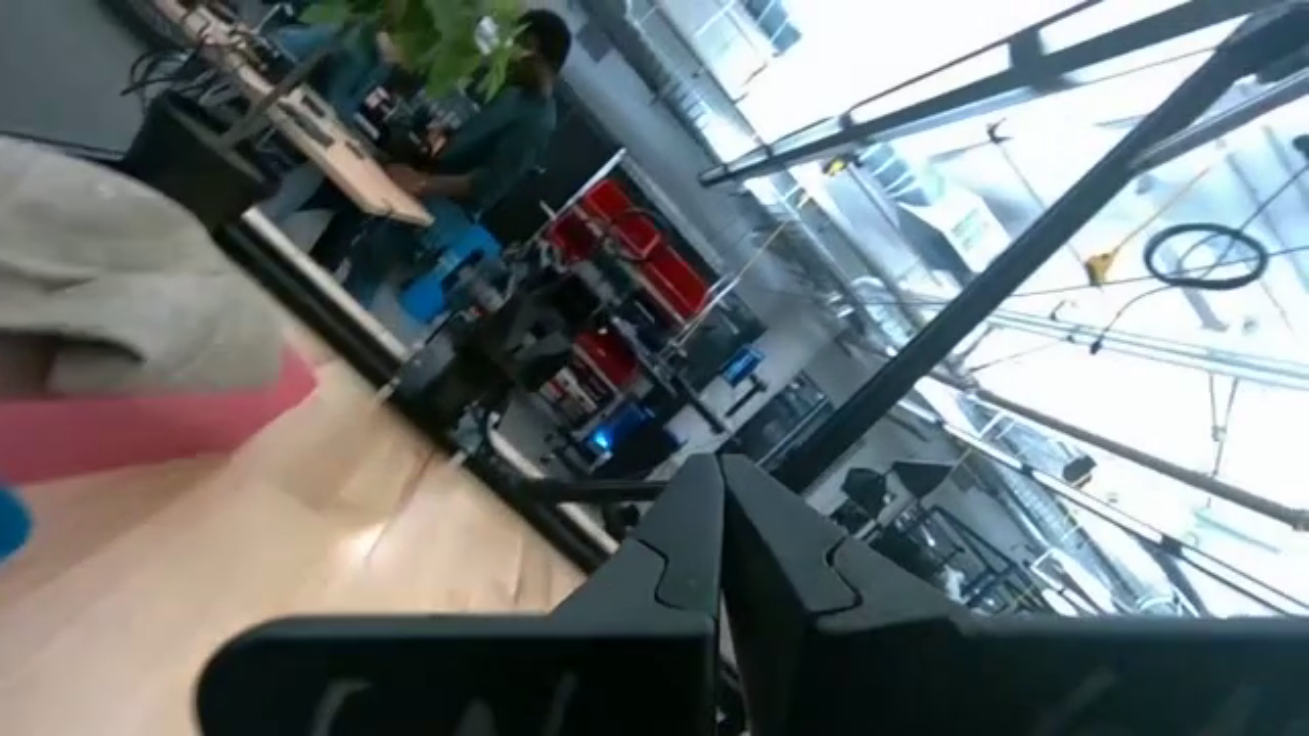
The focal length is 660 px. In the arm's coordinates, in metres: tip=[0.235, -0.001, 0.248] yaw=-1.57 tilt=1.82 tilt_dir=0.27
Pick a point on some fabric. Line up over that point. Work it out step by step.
Fabric: pixel (125, 287)
Where the gripper would land: below the picture
Offset right in the picture ~ -0.232 m
Offset up in the picture ~ 0.205 m
Picture right, in the arm's axes = (cos(yaw), sin(yaw)) = (cos(-1.57), sin(-1.57)) = (0.001, -1.000)
Picture up, in the arm's axes = (-sin(yaw), cos(yaw)) = (1.000, 0.001)
Move = offset right * picture right + offset up * picture up = -0.232 * (0.001, -1.000) + 0.205 * (1.000, 0.001) = (0.205, 0.232) m
New position = tip + move = (0.235, -0.001) + (0.205, 0.232) = (0.440, 0.231) m
Distance to move = sqrt(0.205**2 + 0.232**2) = 0.310 m
Lined up already (within 0.02 m)? 0.310 >= 0.02, so no
